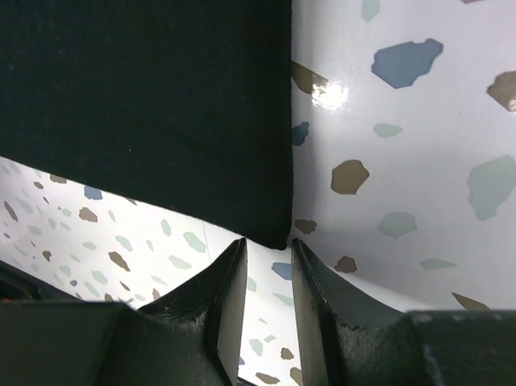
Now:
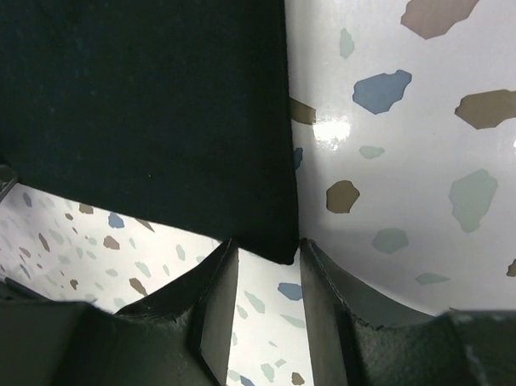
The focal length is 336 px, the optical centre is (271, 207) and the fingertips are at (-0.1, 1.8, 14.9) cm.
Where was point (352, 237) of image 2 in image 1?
[356, 219]
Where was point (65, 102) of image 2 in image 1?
[26, 56]
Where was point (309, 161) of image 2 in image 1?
[315, 137]
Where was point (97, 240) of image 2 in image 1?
[72, 211]
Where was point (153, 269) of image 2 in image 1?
[135, 243]
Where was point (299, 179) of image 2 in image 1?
[299, 160]
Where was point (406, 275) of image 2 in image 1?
[410, 260]
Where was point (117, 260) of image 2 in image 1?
[94, 233]
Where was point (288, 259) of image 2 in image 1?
[280, 244]
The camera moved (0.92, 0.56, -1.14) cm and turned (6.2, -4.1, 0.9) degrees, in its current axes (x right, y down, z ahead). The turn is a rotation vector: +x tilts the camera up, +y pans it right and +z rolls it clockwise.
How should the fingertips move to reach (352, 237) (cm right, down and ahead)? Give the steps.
Same point in image 1: (356, 219)
Lens distortion: small
Corrected for the turn = (356, 219) rotated by (-6.2, 4.1, -0.9) degrees = (384, 255)
Disparity in x = 384 - 352 = 32 px
Pixels from centre = 384 - 271 = 113 px
Depth = (focal length * move right - pixels from centre * move ahead) / disparity = (336 * 0.92 - 113 * (-1.14)) / 32 = (309.12 - (-128.82)) / 32 = 437.94 / 32 = 13.7 cm
Right of the camera = (x - centre x) * depth / focal length = (352 - 271) * 13.7 / 336 = 3.3 cm
Down from the camera = (y - centre y) * depth / focal length = (237 - 207) * 13.7 / 336 = 1.2 cm
Offset = (right, down, depth) - fingertips = (3.3, 1.2, 13.7) - (-0.1, 1.8, 14.9) = (3.4, -0.6, -1.2) cm
Between the fingers? maybe
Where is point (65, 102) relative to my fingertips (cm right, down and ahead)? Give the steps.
Same point in image 1: (26, 56)
Lens distortion: small
Corrected for the turn = (26, 56) rotated by (-6.2, 4.1, -0.9) degrees = (68, 107)
Disparity in y = 107 - 102 = 5 px, too small to triangulate
Depth ≈ 19.0 cm
Right of the camera ≈ -11.8 cm
Down from the camera ≈ -6.0 cm
Offset = (right, down, depth) - fingertips = (-11.8, -6.0, 19.0) - (-0.1, 1.8, 14.9) = (-11.7, -7.8, 4.1) cm
Between the fingers? no
